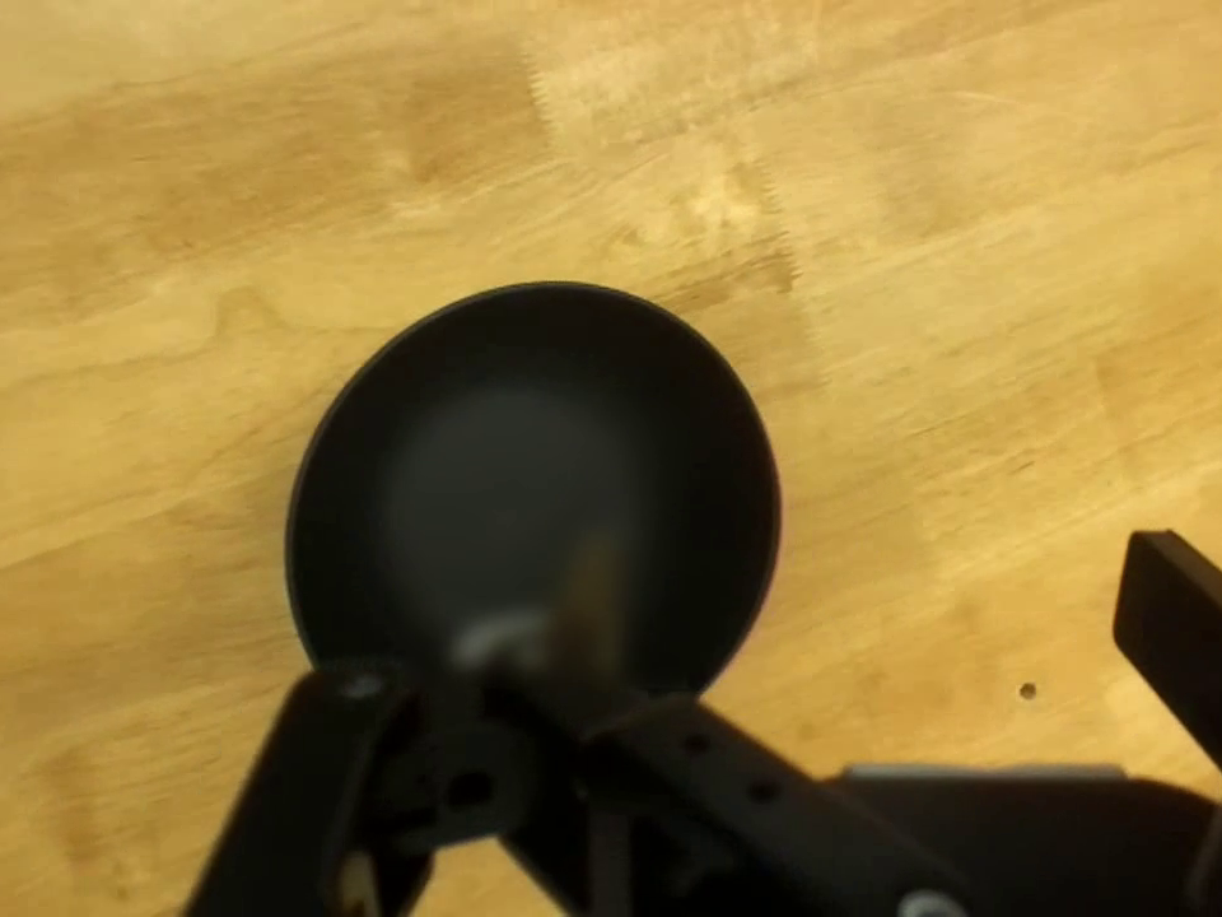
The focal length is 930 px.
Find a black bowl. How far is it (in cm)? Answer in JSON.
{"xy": [545, 428], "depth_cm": 37.1}
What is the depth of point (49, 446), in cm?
35.3
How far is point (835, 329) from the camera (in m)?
0.41
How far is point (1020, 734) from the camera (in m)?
0.45
